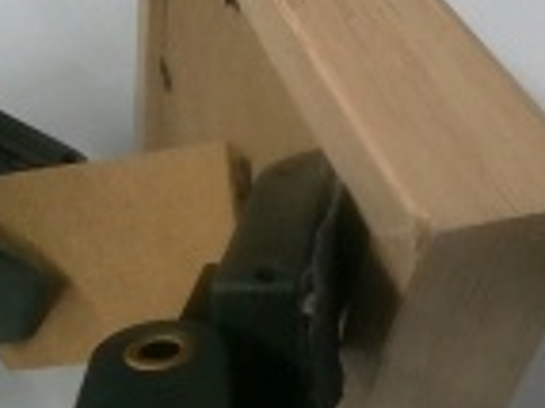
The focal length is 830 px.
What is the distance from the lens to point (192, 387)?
6.6 centimetres

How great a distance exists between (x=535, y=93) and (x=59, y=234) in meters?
0.14

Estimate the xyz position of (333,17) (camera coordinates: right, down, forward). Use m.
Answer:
(0.008, -0.024, 0.107)

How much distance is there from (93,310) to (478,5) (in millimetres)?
163

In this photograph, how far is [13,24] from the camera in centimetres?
35.5

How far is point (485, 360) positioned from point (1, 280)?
97 mm

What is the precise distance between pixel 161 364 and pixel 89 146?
229 mm

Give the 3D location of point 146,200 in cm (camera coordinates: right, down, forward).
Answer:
(-2.3, -0.1, 16.4)

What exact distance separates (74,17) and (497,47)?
0.18m

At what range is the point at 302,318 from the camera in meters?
0.07

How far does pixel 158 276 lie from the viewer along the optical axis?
16.5cm

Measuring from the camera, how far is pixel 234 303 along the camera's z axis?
2.85 inches

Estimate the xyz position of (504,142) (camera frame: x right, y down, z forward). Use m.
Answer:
(0.026, -0.007, 0.090)

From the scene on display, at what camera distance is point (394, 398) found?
9.3 centimetres

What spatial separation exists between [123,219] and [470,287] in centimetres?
9.3

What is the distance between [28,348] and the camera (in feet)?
0.56

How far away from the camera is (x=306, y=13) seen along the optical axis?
10.6 cm

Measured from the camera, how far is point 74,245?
167 mm
